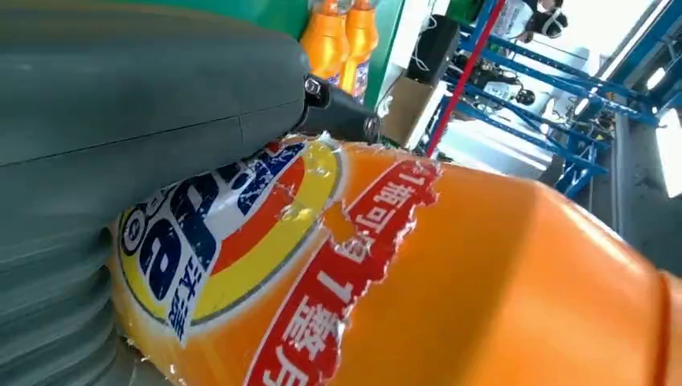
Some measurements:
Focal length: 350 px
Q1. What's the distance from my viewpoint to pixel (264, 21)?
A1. Estimated at 0.441 metres.

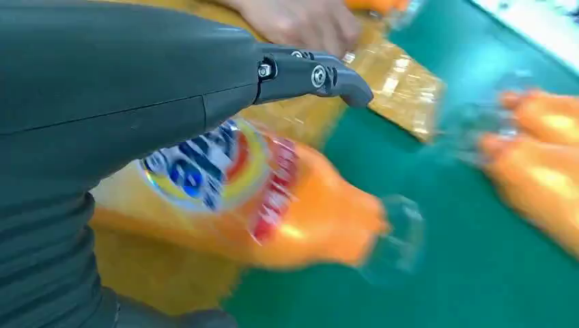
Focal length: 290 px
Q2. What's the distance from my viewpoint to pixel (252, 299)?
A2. Estimated at 0.218 metres.

